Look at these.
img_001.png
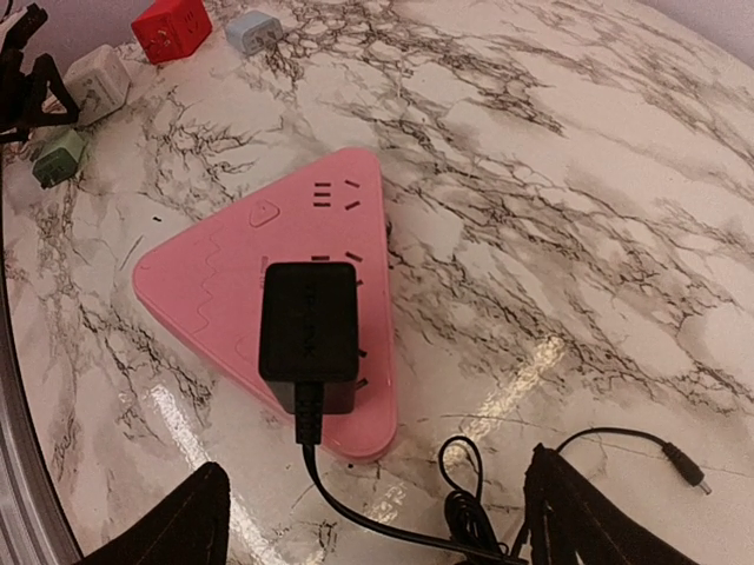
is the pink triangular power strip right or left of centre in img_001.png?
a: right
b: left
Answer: b
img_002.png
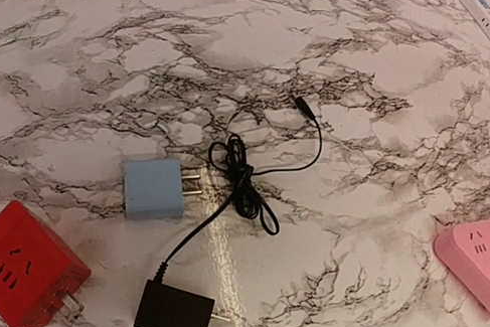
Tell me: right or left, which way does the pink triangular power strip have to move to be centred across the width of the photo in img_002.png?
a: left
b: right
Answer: a
